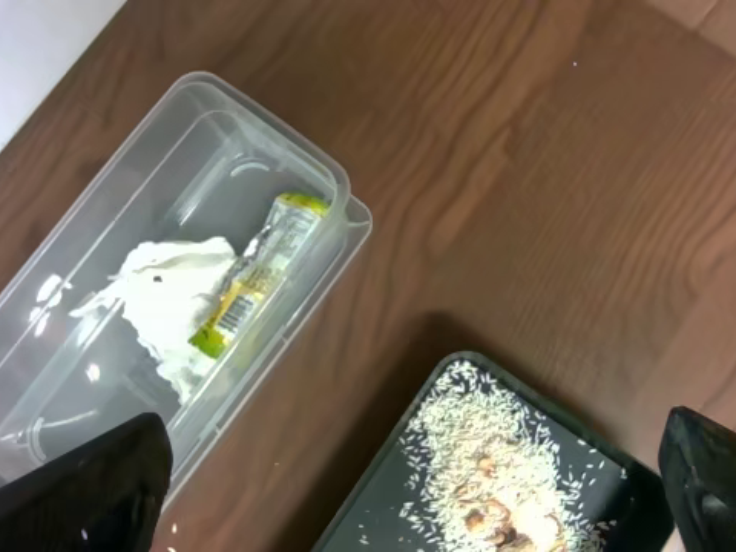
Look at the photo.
Lining up the fingers on the black tray located at (367, 528) means moving them 3 cm to the left and 25 cm down.
The black tray located at (367, 528) lies ahead of the gripper tips, along the gripper axis, by 18 cm.
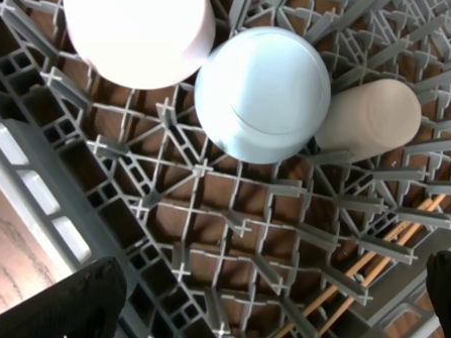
Lining up the fingers on the cup located at (262, 87) means moving them 1 cm to the left and 1 cm up.
The cup located at (262, 87) lies ahead of the gripper tips, along the gripper axis, by 18 cm.
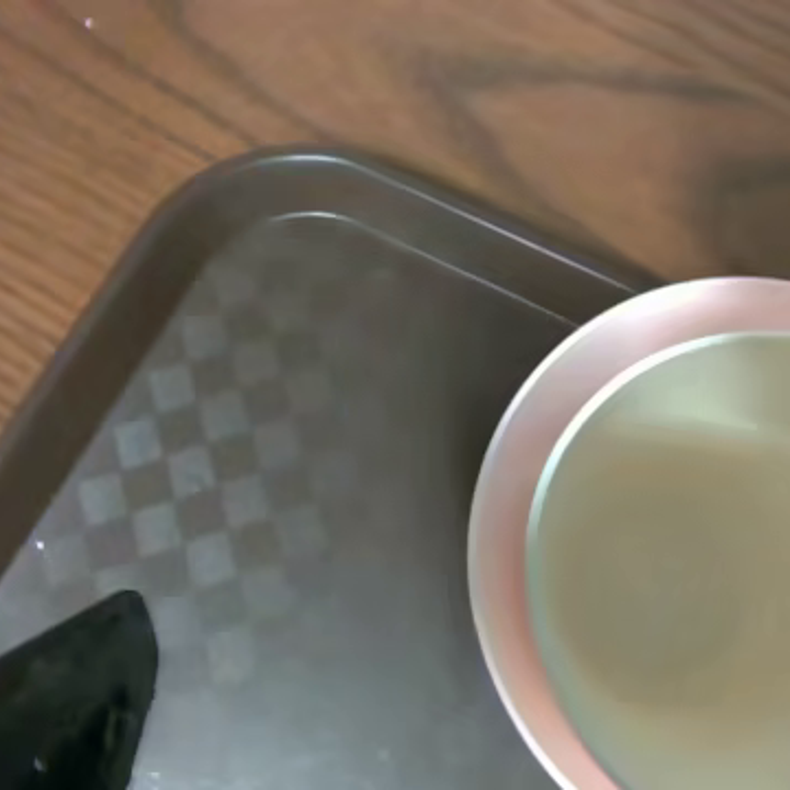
The small cup-like bowl located at (766, 472) lies ahead of the gripper tips, along the gripper axis, by 8 cm.
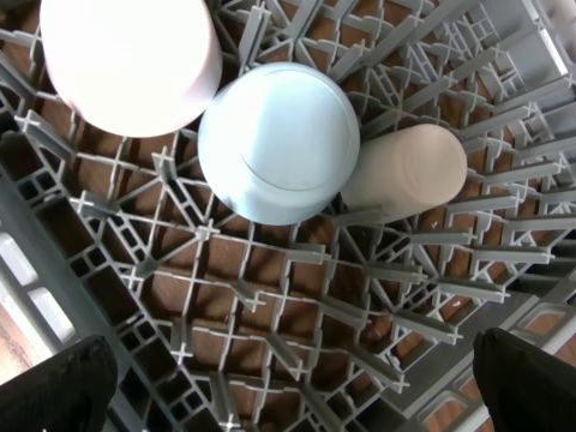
The small white bowl located at (279, 138) lies ahead of the gripper tips, along the gripper axis, by 18 cm.
